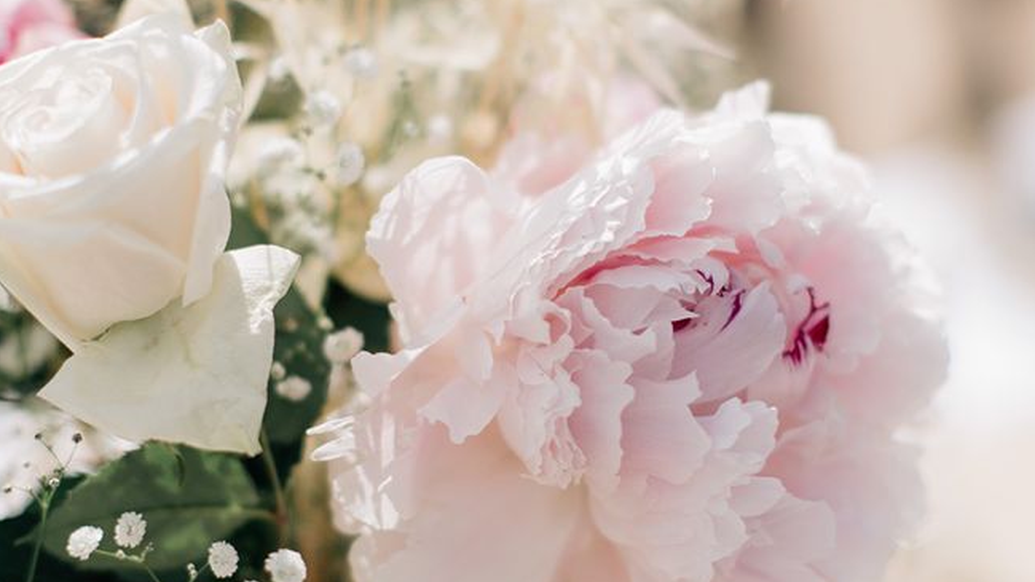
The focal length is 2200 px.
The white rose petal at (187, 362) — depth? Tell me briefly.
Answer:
The white rose petal at (187, 362) sits about 39.1cm away.
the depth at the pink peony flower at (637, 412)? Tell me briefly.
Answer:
40.8cm, roughly.
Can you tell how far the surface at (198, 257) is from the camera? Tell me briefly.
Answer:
Roughly 38.8cm from the viewpoint.
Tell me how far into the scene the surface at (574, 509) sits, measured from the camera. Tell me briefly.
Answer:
Estimated at 43.2cm.
